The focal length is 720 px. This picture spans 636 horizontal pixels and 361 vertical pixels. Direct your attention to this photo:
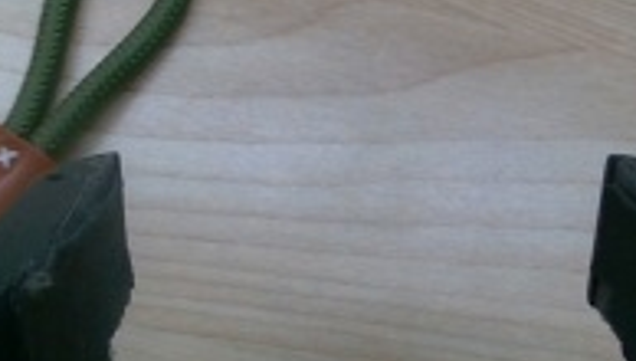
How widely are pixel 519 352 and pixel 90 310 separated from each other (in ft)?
0.338

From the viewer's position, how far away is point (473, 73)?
0.555 feet

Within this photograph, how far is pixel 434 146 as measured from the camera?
0.540ft

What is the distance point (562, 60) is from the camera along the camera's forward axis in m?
0.172

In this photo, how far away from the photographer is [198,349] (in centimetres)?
15.1

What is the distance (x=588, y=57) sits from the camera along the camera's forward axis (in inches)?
6.80

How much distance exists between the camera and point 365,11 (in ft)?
0.559

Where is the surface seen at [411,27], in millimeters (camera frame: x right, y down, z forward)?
(22, -37, 170)

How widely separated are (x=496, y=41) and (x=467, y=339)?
0.071 meters

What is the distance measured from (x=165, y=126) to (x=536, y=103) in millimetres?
87

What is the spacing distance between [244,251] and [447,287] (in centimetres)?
4.5

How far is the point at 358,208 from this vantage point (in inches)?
6.31

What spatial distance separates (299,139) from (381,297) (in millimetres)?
40

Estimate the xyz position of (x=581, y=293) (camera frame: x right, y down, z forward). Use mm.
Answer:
(59, 25, 160)

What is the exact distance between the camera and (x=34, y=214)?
0.083m

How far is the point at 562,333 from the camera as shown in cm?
15.8

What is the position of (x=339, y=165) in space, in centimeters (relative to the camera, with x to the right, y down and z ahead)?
(0.5, -0.3, 16.2)

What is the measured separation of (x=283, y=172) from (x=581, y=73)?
2.98 inches
